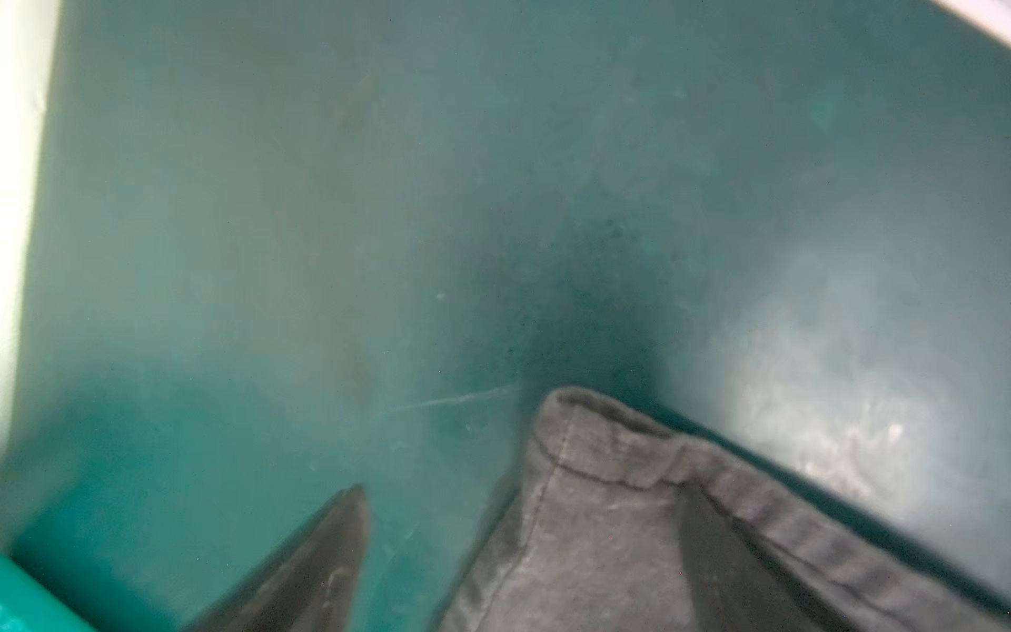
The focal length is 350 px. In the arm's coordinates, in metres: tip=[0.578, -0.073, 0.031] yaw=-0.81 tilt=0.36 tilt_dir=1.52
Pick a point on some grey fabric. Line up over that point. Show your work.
Grey fabric: at (581, 564)
Going straight down, the gripper lands at: (521, 480)
Gap right in the image ≈ 0.020 m
Gap up in the image ≈ -0.024 m
Image right, in the arm's axes = (cos(yaw), sin(yaw)) = (cos(-0.81), sin(-0.81)) = (0.689, -0.724)
Image up, in the arm's axes = (-sin(yaw), cos(yaw)) = (0.724, 0.689)
Move = gap right × image right + gap up × image up = 0.020 × (0.689, -0.724) + (-0.024) × (0.724, 0.689) = (-0.004, -0.031) m
Target = tip + move = (0.578, -0.073) + (-0.004, -0.031) = (0.574, -0.104) m
Length of the move = √((-0.004)² + (-0.031)²) = 0.031 m
Lined up to begin with (within 0.02 m)? 0.031 ≥ 0.02, so no
